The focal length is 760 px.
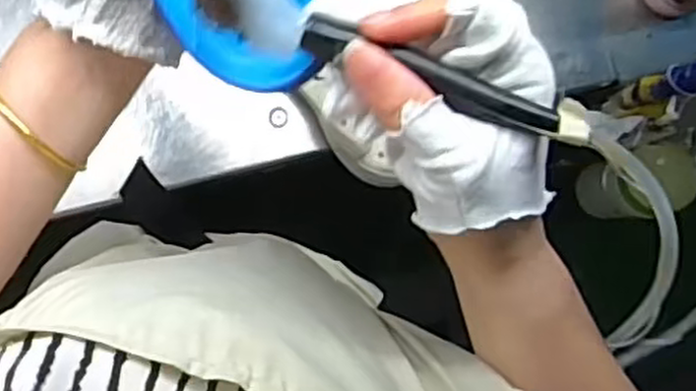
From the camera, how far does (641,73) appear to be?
773 mm

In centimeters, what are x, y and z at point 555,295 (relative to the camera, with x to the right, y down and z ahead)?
(8.7, 4.3, 33.0)

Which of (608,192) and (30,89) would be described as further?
(608,192)

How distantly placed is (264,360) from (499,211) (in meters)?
0.10

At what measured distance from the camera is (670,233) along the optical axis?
12.59 inches

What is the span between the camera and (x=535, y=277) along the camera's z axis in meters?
0.32

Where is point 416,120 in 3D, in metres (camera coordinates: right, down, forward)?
(0.024, -0.026, 0.276)

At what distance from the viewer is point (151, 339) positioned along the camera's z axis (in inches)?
10.59

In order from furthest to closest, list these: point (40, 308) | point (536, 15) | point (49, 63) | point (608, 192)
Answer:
1. point (608, 192)
2. point (536, 15)
3. point (49, 63)
4. point (40, 308)

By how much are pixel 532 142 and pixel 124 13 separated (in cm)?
17.3

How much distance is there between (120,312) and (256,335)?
51 mm

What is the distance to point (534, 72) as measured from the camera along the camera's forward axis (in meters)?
0.29

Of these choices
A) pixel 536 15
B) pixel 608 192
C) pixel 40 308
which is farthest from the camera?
pixel 608 192

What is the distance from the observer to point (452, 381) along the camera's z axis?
33.0cm

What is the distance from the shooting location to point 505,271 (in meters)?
0.32

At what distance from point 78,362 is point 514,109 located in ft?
0.59

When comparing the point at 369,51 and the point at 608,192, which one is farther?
the point at 608,192

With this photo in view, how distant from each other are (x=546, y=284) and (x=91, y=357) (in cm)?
18.6

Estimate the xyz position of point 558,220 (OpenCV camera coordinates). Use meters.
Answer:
(0.256, 0.031, 0.961)

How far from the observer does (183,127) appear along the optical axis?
0.67 m

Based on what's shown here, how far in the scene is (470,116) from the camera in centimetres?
29.3

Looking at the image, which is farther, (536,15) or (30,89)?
(536,15)

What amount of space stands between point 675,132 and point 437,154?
0.65 metres
